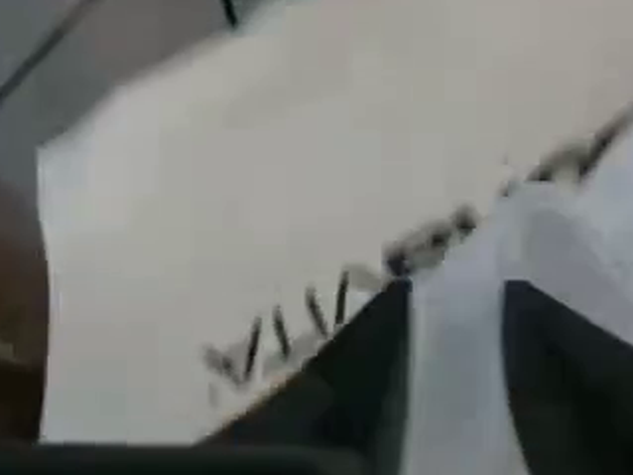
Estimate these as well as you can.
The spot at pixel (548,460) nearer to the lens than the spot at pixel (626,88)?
Yes
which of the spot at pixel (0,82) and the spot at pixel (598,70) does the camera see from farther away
spot at pixel (0,82)
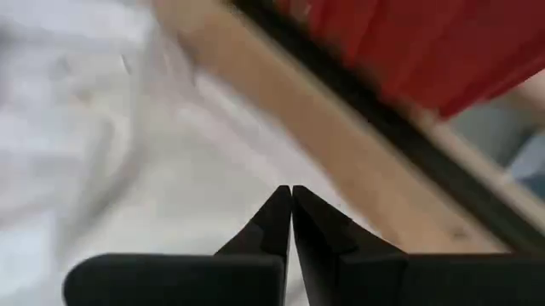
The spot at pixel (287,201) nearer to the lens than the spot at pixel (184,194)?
Yes
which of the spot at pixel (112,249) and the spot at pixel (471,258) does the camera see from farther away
spot at pixel (112,249)
